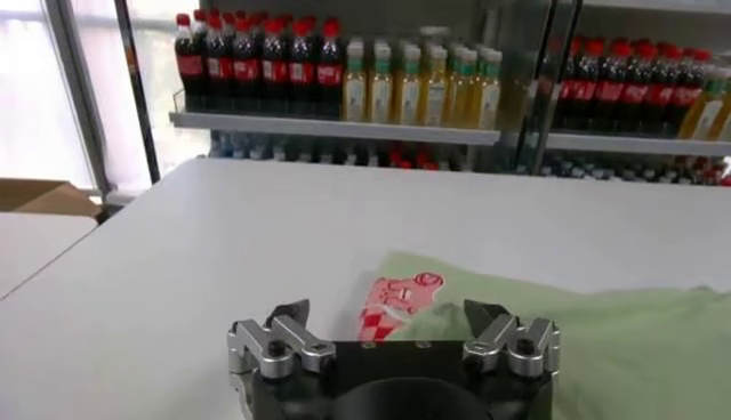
### How far does the camera sit from point (111, 243) in centimeters? Leave out the unit.
32.7

### depth from camera for the polo shirt at (595, 330)
In centimeters, please. Leave out the unit.
26.3

### Is point (427, 217) more distant from the camera than 60 centimetres? Return a boolean.
False

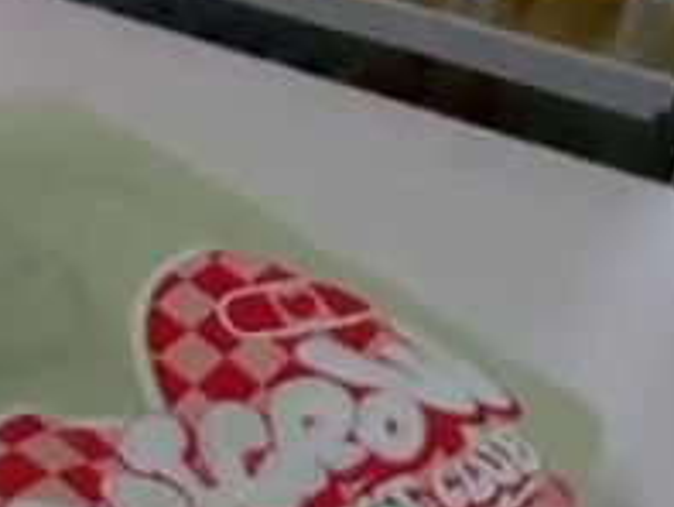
### How far does the camera sit from point (384, 104) in centimeters? Leave out the unit.
57.5

### depth from camera for point (121, 121)
In centimeters, please. Leave out the unit.
48.8

### Is point (545, 107) more distant from the camera than 300 centimetres? Return a boolean.
False

